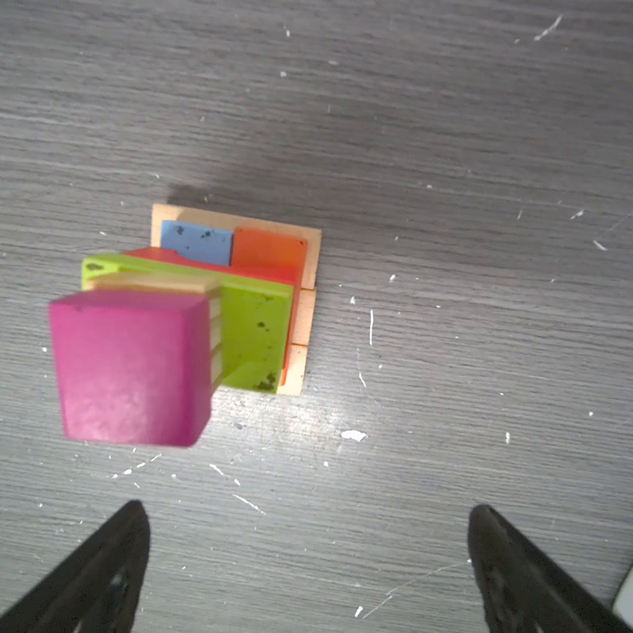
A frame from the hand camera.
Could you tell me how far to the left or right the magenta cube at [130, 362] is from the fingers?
Left by 0.037 metres.
